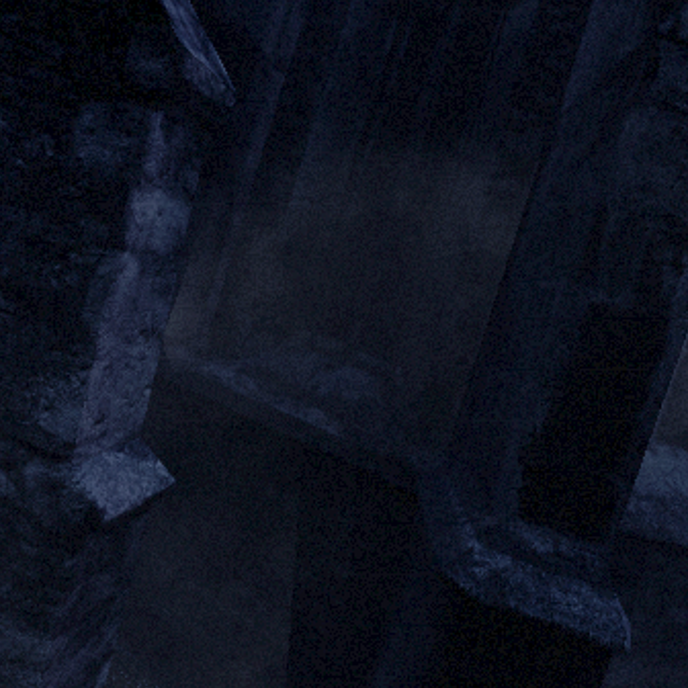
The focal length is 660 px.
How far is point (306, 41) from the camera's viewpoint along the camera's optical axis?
15.6 ft

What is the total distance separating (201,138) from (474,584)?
2.29m

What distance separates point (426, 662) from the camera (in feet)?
9.35

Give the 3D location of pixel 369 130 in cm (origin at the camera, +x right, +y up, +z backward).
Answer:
(19, 163, -485)

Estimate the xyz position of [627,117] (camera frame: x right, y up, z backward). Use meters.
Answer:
(1.15, 0.93, -2.64)

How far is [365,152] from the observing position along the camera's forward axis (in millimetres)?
4861

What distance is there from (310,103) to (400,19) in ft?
3.03

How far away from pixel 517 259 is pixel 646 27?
4.58 ft

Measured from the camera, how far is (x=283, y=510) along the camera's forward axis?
4.15 meters

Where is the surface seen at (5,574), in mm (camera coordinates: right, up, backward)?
(-1415, -947, -2758)

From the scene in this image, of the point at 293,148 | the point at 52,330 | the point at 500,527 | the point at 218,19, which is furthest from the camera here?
the point at 293,148

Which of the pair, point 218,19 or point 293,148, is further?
point 293,148

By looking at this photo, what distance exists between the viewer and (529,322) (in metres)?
3.19

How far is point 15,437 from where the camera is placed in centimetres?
269

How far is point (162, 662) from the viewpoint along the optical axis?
15.1ft

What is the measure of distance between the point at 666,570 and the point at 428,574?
1.93 meters

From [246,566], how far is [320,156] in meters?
2.89

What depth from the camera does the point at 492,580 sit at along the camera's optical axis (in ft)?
8.84

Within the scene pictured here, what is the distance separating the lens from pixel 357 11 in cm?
464

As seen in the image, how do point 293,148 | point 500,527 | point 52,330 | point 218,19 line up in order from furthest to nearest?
point 293,148, point 218,19, point 500,527, point 52,330

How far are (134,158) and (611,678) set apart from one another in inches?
162

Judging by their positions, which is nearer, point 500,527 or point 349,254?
point 500,527

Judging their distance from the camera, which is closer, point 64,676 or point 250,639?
point 64,676
